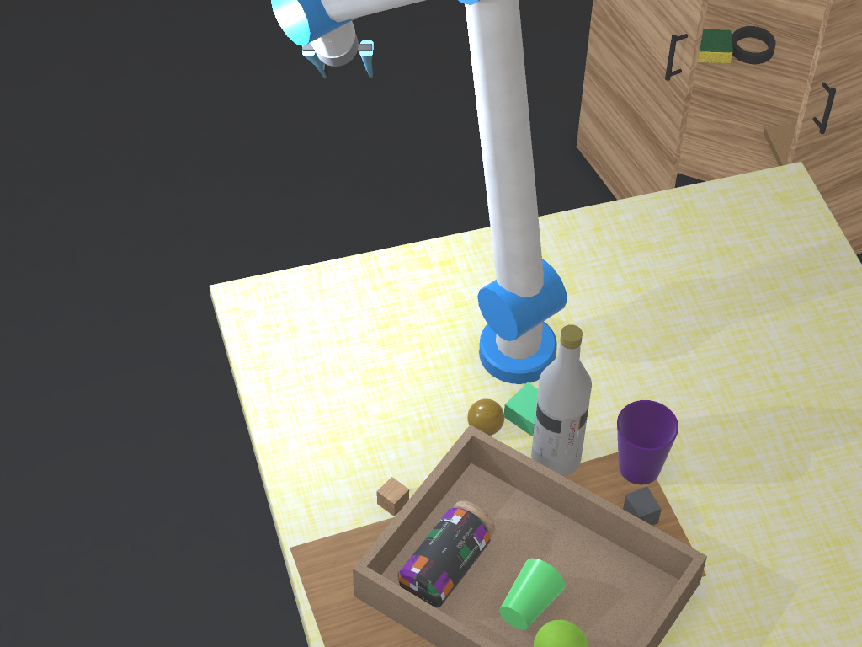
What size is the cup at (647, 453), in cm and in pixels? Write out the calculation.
Actual size ≈ 12.5 cm
Endpoints: (647, 400), (647, 483)
Size in the image = 483 - 400 = 83 px
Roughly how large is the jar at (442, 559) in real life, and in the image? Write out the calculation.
Actual size ≈ 15.7 cm
Endpoints: (415, 595), (481, 509)
Size in the image = √((481 - 415)² + (595 - 509)²) = 108 px
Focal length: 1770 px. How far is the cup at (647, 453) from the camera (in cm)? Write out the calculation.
Distance = focal length × actual size / size in the image = 1770 × 12.5 / 83 = 266.6 cm
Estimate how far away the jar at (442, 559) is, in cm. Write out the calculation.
Distance = focal length × actual size / size in the image = 1770 × 15.7 / 108 = 257.3 cm
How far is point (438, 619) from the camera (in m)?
2.424
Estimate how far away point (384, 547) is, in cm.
250.3
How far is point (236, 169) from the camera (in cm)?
408.8
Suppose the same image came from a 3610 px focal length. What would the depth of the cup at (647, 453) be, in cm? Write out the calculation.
Distance = focal length × actual size / size in the image = 3610 × 12.5 / 83 = 543.7 cm
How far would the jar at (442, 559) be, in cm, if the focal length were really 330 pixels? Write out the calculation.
Distance = focal length × actual size / size in the image = 330 × 15.7 / 108 = 48.0 cm
